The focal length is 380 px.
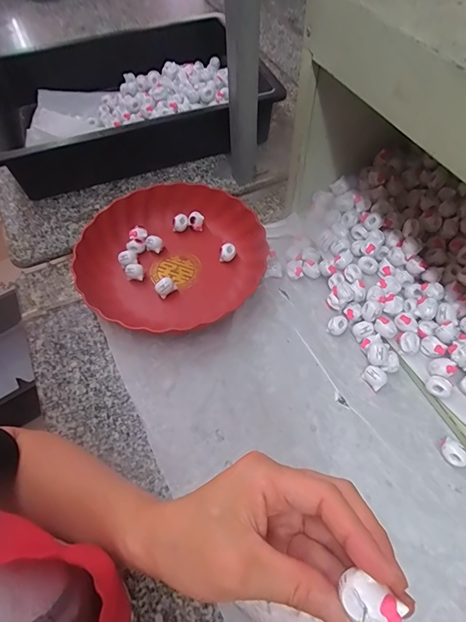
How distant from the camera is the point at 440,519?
14.14 inches

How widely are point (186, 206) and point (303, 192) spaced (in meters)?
0.173

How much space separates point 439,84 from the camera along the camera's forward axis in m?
0.260

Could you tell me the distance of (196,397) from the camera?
1.412 ft

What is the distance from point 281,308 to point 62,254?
337 mm

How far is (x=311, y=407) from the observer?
422mm

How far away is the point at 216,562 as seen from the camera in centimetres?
17.7

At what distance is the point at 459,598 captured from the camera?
1.074 feet

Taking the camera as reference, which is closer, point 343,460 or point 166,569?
point 166,569

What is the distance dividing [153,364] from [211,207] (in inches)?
9.83

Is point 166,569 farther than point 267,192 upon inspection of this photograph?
No

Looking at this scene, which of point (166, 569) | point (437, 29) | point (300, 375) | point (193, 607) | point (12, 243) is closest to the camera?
point (166, 569)

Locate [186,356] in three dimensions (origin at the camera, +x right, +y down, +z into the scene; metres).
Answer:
(-0.057, 0.055, 0.464)

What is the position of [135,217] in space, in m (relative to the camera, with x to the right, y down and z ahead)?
(-0.145, -0.138, 0.560)

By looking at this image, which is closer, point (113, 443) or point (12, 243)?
point (113, 443)

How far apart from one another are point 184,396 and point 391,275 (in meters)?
0.296

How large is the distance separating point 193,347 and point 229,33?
374 millimetres

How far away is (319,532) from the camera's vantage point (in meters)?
0.205

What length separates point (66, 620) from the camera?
19.2 cm

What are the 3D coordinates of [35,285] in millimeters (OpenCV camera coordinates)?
(-280, -37, 534)

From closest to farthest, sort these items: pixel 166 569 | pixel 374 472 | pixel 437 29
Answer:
1. pixel 166 569
2. pixel 437 29
3. pixel 374 472

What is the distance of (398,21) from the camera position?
0.924 feet

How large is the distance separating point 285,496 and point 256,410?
236 millimetres
